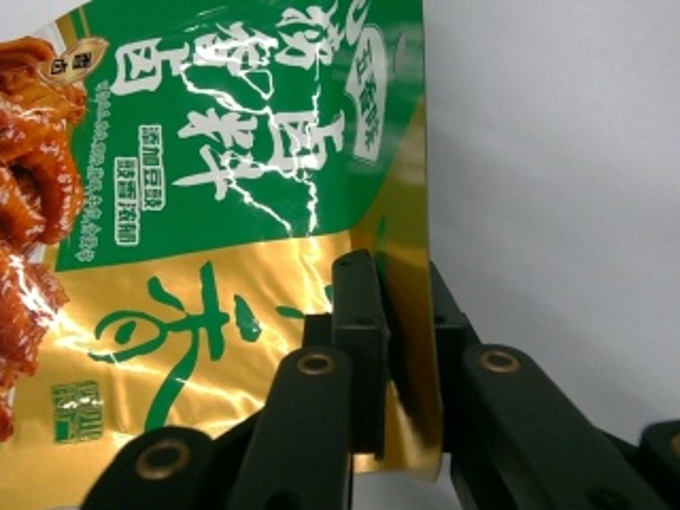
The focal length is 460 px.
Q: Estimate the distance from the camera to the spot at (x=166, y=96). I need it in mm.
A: approx. 140 mm
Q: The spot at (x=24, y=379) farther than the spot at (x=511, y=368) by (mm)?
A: approx. 51 mm
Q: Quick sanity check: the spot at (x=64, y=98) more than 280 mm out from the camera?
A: nope
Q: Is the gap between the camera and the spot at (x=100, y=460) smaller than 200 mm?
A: yep
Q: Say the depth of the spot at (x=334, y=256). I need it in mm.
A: approx. 123 mm
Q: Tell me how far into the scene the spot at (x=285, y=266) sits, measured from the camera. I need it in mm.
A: approx. 121 mm
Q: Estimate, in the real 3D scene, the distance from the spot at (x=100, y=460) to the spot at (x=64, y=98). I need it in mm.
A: approx. 110 mm
